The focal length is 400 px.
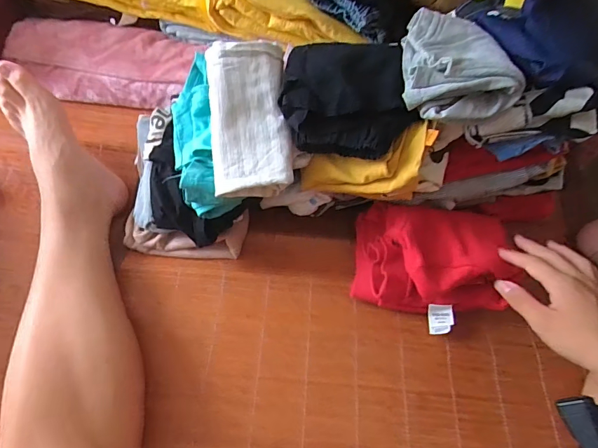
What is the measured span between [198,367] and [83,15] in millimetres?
657

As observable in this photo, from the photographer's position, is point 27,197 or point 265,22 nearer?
point 27,197

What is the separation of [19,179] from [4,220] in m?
0.07

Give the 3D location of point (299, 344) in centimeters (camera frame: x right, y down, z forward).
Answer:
(0.1, 15.3, 50.6)

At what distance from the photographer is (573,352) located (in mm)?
387

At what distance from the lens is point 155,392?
1.467 ft

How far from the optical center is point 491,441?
46.4 cm

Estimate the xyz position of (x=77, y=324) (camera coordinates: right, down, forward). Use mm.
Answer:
(-234, 106, 417)

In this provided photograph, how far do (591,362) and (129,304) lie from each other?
50.4 cm

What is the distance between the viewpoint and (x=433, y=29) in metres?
0.46

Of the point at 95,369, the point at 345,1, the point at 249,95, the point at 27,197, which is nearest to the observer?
the point at 95,369

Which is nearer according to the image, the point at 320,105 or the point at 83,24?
the point at 320,105

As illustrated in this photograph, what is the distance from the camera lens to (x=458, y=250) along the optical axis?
0.52 metres

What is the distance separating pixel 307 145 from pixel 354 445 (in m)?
0.35

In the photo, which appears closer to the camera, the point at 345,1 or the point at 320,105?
the point at 320,105

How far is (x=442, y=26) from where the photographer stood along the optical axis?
1.513 ft

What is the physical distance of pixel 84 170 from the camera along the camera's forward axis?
0.55m

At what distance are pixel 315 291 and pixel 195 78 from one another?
0.33 meters

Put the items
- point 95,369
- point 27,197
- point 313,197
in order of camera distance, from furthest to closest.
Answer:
point 27,197 → point 313,197 → point 95,369

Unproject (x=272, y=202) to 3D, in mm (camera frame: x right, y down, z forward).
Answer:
(-39, -31, 578)

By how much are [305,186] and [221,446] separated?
0.32 metres

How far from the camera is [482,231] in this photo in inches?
20.63

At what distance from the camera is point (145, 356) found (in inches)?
18.55
